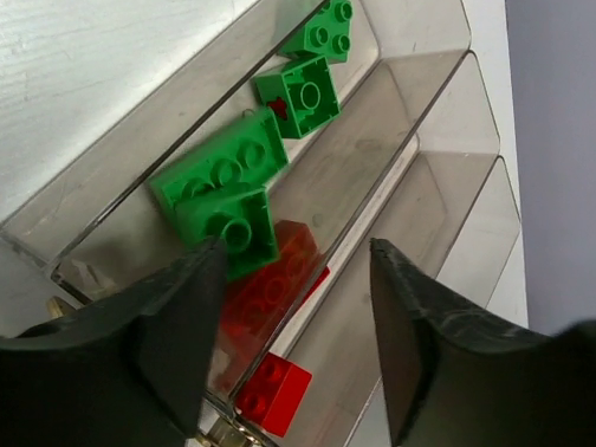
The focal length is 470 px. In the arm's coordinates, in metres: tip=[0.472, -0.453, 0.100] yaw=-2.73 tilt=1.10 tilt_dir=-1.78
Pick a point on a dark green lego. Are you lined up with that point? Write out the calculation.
Dark green lego: at (296, 90)
Spot straight below the gripper: (178, 227)
Error right in the picture ~ 0.054 m
Error up in the picture ~ 0.061 m
Picture right, in the arm's axes = (cos(yaw), sin(yaw)) = (cos(-2.73), sin(-2.73)) = (-0.916, -0.400)
Picture up, in the arm's axes = (-sin(yaw), cos(yaw)) = (0.400, -0.916)
Move = error right * picture right + error up * picture up = 0.054 * (-0.916, -0.400) + 0.061 * (0.400, -0.916) = (-0.025, -0.077) m
Goal = tip + move = (0.472, -0.453) + (-0.025, -0.077) = (0.447, -0.530) m
Length of the move = sqrt((-0.025)**2 + (-0.077)**2) = 0.081 m
Lined up (within 0.02 m)? 0.081 >= 0.02, so no
